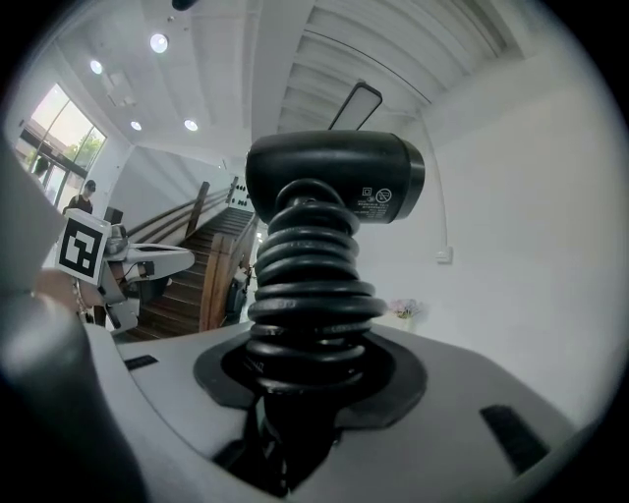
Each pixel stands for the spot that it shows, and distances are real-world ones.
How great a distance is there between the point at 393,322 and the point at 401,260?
0.43 meters

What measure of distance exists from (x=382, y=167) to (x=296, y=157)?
6.5cm

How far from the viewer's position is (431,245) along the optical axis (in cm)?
76.6

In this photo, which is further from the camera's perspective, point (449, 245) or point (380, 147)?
point (449, 245)

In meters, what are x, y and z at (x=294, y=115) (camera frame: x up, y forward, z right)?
(1.355, 1.208, -0.207)

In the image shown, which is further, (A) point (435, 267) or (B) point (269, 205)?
(A) point (435, 267)

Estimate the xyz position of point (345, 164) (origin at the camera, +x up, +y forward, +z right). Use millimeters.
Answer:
(61, 98, 22)

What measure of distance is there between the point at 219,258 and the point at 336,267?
133.2 centimetres

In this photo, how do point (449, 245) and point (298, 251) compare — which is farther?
point (449, 245)

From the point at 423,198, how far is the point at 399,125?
2.953 ft

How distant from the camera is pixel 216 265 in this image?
1115 millimetres

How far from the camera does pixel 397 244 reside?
103.2 cm

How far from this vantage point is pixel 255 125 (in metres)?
1.16

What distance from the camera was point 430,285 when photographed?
2.358 feet

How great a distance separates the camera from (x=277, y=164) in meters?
0.10

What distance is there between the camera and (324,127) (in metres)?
1.32

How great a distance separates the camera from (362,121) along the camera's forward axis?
0.86 metres
